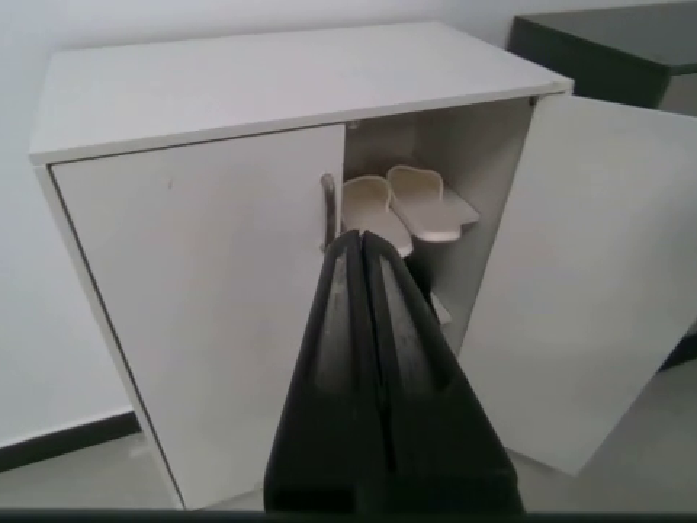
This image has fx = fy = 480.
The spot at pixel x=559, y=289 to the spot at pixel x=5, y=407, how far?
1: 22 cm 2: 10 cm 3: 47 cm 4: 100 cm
4
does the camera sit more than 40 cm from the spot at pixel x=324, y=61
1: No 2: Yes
2
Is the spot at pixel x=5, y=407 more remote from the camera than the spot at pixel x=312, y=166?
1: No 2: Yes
2
